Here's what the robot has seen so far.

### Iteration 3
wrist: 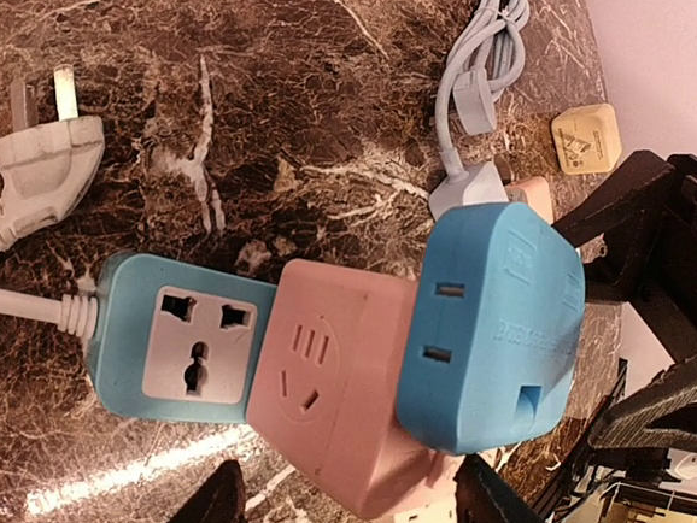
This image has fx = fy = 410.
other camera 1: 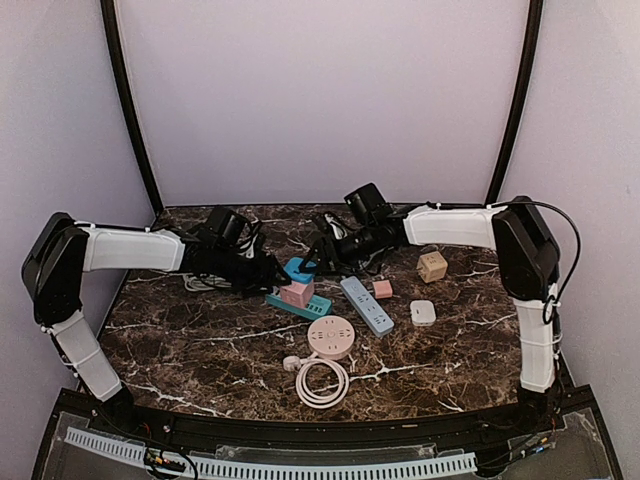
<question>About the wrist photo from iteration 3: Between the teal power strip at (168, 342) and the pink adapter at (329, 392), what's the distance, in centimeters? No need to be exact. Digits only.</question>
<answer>5</answer>

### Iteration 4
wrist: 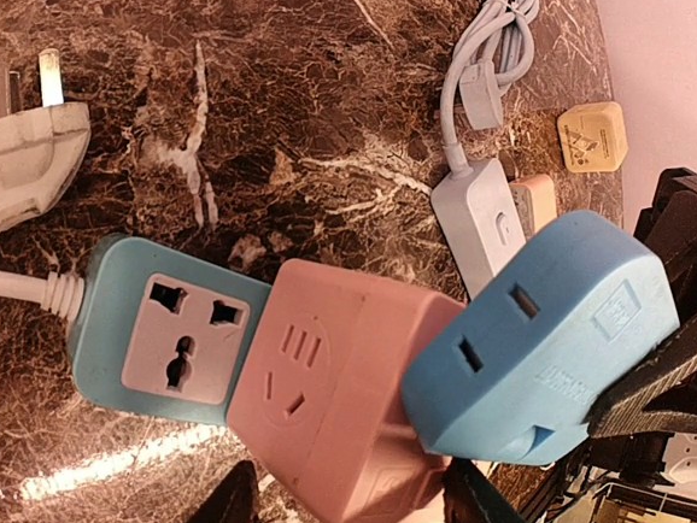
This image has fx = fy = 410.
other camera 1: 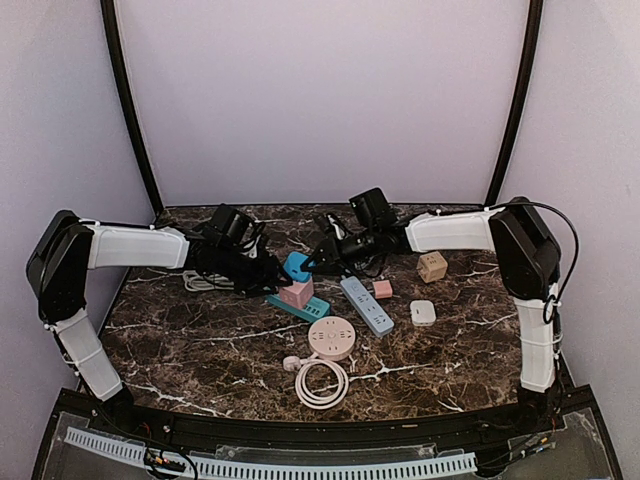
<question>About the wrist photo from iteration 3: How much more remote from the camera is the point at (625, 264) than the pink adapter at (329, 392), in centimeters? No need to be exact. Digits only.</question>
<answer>4</answer>
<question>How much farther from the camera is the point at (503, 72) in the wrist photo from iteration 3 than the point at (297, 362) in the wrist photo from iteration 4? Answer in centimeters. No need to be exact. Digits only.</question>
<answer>14</answer>
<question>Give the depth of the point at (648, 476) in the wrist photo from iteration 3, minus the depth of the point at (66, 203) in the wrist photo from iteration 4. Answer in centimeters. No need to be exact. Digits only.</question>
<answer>28</answer>
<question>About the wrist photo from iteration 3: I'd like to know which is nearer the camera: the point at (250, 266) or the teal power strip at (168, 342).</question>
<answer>teal power strip at (168, 342)</answer>
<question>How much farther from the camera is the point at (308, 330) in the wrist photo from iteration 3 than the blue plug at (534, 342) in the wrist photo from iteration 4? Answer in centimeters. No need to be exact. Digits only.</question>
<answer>5</answer>
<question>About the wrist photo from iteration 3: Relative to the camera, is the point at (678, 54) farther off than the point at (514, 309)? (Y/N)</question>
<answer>Y</answer>
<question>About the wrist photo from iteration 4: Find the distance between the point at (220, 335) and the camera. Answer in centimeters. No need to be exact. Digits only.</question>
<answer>12</answer>
